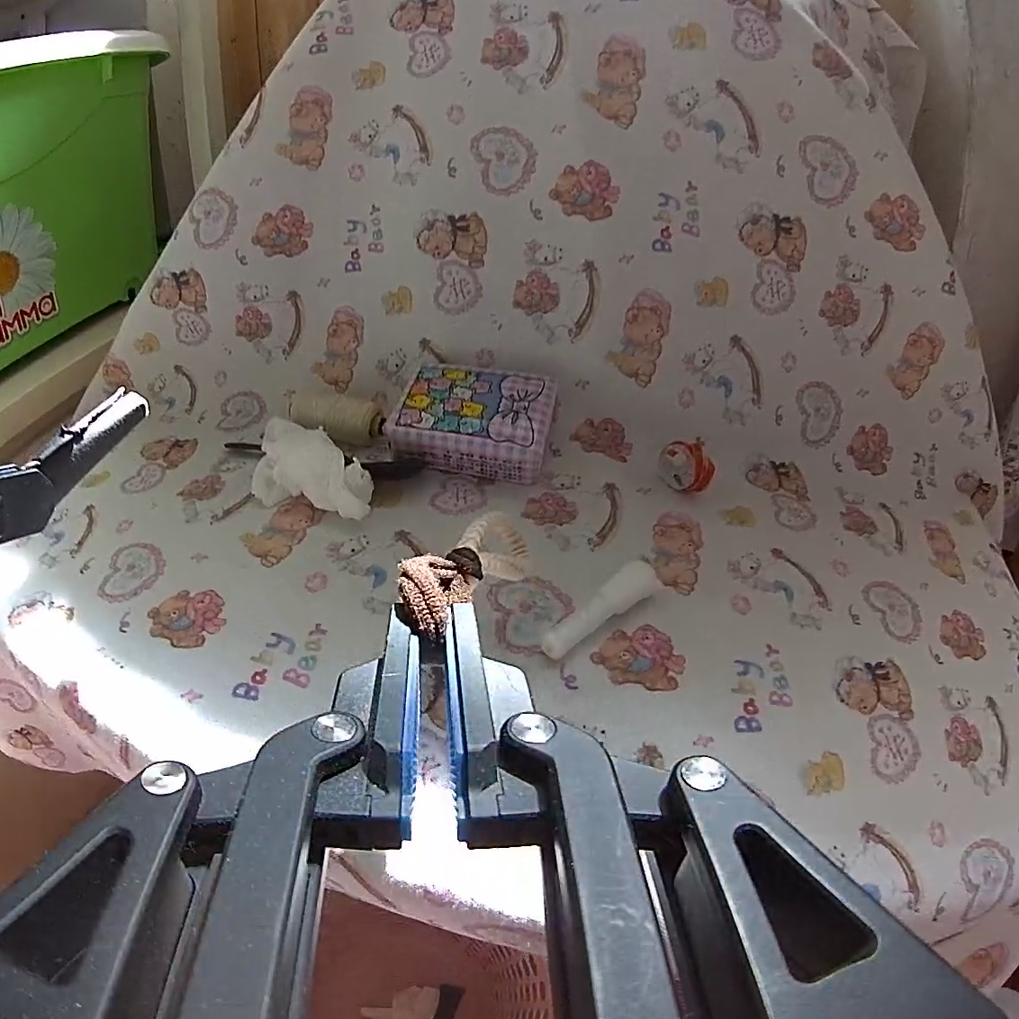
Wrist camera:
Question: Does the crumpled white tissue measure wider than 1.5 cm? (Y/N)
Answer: Y

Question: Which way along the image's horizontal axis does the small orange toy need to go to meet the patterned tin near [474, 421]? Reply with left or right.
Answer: left

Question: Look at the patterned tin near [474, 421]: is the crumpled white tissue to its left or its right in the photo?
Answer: left

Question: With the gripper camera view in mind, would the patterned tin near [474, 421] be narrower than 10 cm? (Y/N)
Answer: Y

